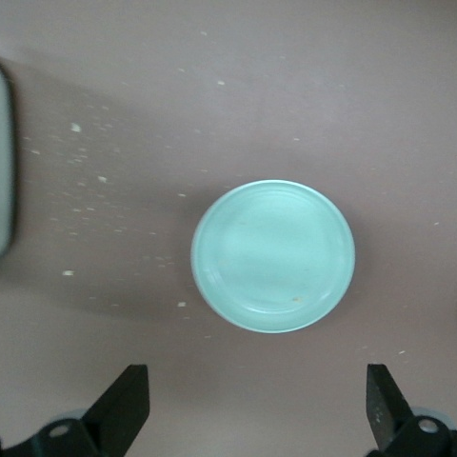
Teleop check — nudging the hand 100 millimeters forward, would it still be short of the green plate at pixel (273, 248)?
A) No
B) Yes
B) Yes
